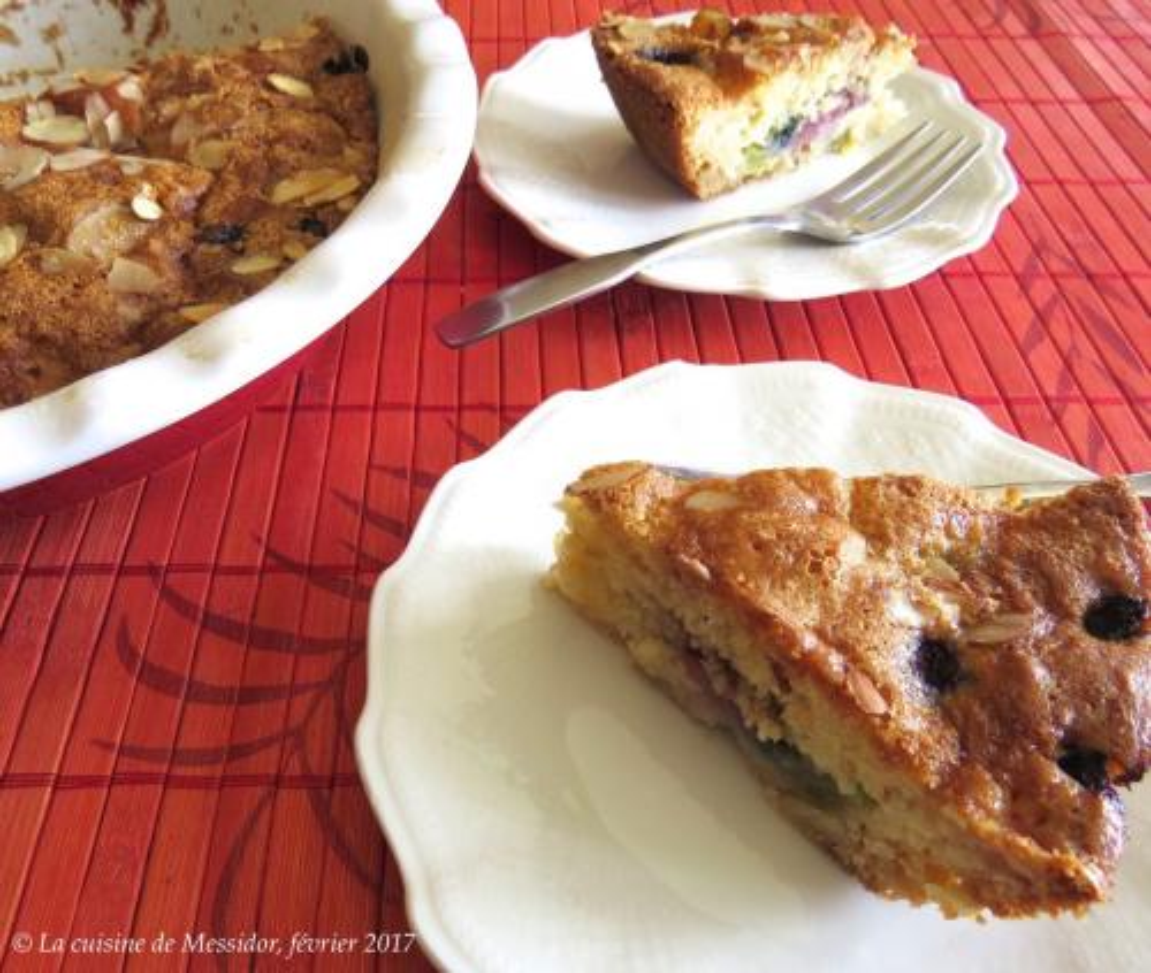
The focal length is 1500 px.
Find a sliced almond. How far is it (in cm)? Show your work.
Position in the image: (107, 233)
Edges: (65, 244), (146, 224)
Apparent span = √((146 - 65)² + (244 - 224)²) = 83 px
Actual span ≈ 2.1 cm
Depth = focal length · actual span / apparent span = 1500 · 2.1 / 83 = 38.0 cm
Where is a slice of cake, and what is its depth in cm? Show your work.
Position in the image: (749, 90)
Edges: (613, 95), (912, 63)
Apparent span = √((912 - 613)² + (95 - 63)²) = 301 px
Actual span ≈ 9.2 cm
Depth = focal length · actual span / apparent span = 1500 · 9.2 / 301 = 45.8 cm
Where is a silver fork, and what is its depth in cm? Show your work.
Position in the image: (813, 219)
Edges: (436, 330), (979, 150)
Apparent span = √((979 - 436)² + (330 - 150)²) = 572 px
Actual span ≈ 17.1 cm
Depth = focal length · actual span / apparent span = 1500 · 17.1 / 572 = 44.8 cm
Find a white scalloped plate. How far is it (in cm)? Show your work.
Position in the image: (634, 203)
Edges: (477, 152), (993, 231)
Apparent span = √((993 - 477)² + (231 - 152)²) = 522 px
Actual span ≈ 15.9 cm
Depth = focal length · actual span / apparent span = 1500 · 15.9 / 522 = 45.7 cm
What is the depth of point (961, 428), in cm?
37.9
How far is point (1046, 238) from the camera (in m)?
0.466
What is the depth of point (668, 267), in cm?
42.6
